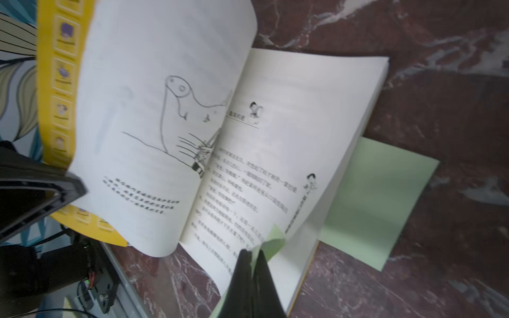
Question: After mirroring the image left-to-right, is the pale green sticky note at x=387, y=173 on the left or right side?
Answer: Left.

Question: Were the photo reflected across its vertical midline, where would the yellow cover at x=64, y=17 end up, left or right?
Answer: Right.

